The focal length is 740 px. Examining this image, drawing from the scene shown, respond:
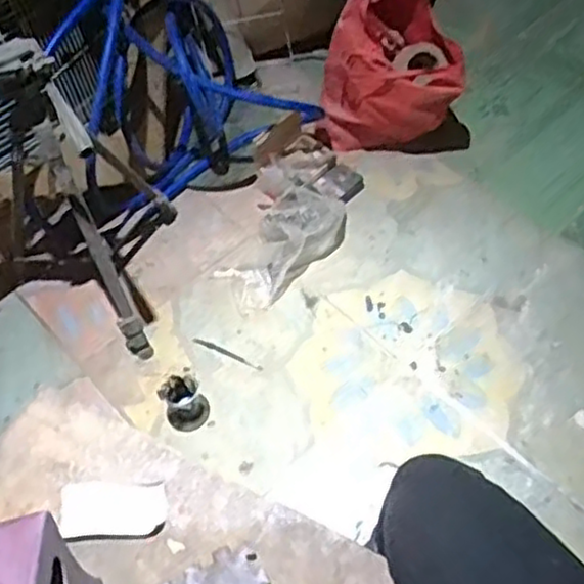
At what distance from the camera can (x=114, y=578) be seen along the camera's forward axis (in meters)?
0.684

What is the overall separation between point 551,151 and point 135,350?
33.41 inches

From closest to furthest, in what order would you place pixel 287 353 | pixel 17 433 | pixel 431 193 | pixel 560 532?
1. pixel 17 433
2. pixel 560 532
3. pixel 287 353
4. pixel 431 193

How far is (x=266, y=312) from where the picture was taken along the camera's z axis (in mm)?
1312

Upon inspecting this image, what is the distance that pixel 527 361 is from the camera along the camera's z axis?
1227 millimetres

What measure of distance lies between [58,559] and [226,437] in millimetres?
702

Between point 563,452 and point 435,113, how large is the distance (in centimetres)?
63.8

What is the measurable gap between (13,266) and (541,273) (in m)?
0.948

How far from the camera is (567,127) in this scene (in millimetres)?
1402

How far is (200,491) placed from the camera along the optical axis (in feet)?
2.388

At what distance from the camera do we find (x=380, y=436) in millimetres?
1152

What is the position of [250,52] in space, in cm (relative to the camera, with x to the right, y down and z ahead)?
(-9.0, -51.3, 157.8)

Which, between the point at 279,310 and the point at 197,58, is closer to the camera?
the point at 279,310

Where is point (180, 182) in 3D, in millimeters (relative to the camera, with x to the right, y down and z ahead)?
(-220, -216, 1458)

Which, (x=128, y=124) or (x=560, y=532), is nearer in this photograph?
(x=560, y=532)

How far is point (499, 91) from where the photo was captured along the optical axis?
148.6cm

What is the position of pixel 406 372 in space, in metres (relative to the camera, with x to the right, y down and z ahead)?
(0.188, 0.133, 1.230)

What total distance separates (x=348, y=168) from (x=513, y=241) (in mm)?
340

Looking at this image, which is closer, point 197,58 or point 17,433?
point 17,433

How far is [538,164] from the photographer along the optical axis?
4.620 feet

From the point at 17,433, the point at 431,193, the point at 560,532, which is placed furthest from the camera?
the point at 431,193

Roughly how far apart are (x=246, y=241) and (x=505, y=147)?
53.0 centimetres

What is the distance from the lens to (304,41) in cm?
153.9
